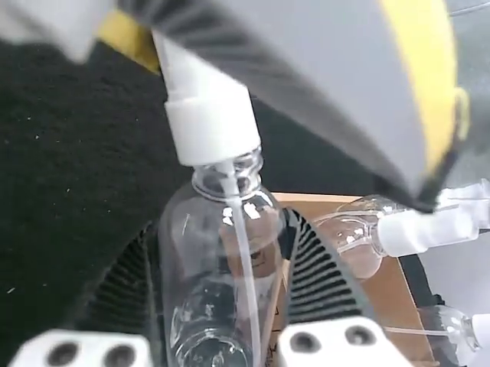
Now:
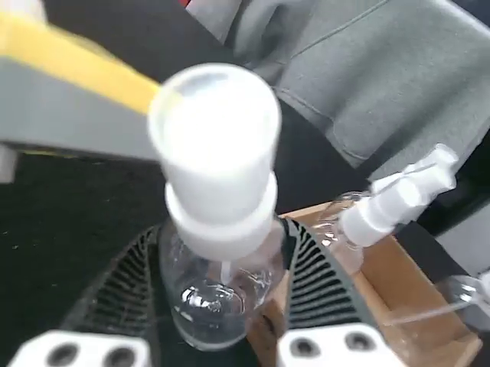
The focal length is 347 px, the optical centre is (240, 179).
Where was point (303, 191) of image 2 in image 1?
[320, 178]
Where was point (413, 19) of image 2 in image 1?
[476, 46]
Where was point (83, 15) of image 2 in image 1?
out of view
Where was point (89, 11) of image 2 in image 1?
out of view
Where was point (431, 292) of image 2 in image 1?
[413, 312]
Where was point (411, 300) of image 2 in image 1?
[391, 313]
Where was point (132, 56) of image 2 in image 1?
out of view
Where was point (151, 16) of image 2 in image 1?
out of view
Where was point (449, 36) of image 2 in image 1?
out of view
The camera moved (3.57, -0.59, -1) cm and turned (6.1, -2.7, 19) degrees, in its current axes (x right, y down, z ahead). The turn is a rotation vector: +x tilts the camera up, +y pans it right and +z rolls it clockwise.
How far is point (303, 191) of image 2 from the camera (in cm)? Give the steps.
Match in image 1: (320, 178)
Lens distortion: small
Corrected for the turn = (320, 178) rotated by (-6.1, 2.7, -19) degrees = (339, 185)
Shift in x = 339 - 303 = 36 px
Pixels from centre = 339 - 240 = 99 px
Depth = (focal length * move right - pixels from centre * move ahead) / shift = (347 * 3.57 - 99 * (-1)) / 36 = (1238.79 - (-99)) / 36 = 1337.79 / 36 = 37.2 cm
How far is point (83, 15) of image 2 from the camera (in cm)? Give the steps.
Match in image 1: out of view, so can't triangulate
Depth ~ 42.2 cm
